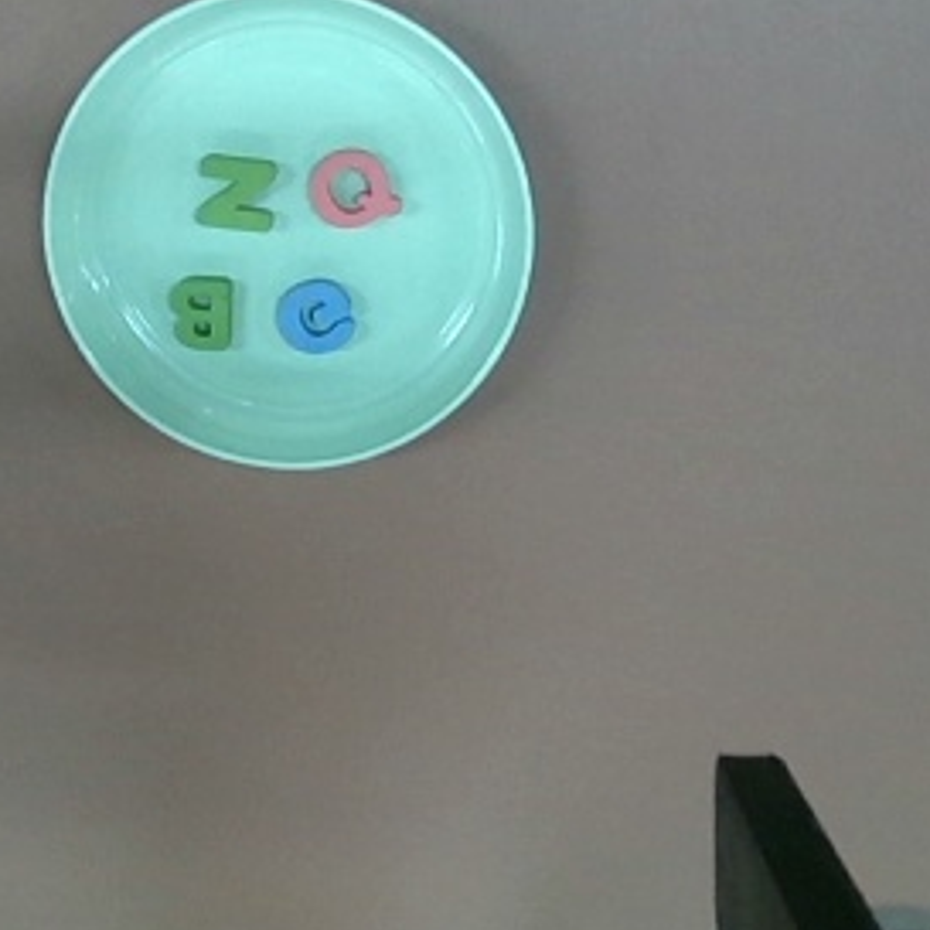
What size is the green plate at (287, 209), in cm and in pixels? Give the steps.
Actual size ≈ 19.8 cm
Edges: (115, 54), (462, 401)
Apparent size = √((462 - 115)² + (401 - 54)²) = 491 px
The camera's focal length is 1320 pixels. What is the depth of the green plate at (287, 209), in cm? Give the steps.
Depth = focal length · actual size / apparent size = 1320 · 19.8 / 491 = 53.2 cm
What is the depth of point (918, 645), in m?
0.591
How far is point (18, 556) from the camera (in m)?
0.596
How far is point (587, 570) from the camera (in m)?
0.588
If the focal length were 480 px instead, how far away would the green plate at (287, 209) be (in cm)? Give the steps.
Depth = focal length · actual size / apparent size = 480 · 19.8 / 491 = 19.4 cm
